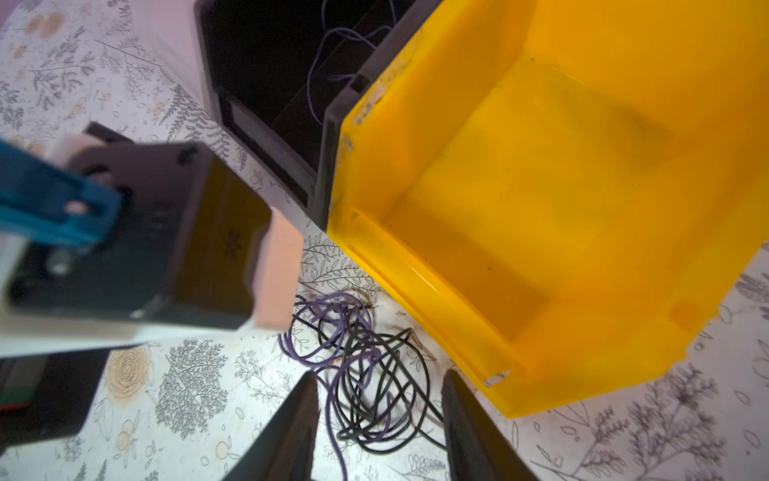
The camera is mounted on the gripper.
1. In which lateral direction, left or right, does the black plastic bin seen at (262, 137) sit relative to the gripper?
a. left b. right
a. left
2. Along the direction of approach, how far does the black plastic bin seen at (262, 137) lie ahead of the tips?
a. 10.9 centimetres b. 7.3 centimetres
a. 10.9 centimetres
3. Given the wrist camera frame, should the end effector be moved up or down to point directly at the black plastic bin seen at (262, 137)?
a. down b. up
b. up
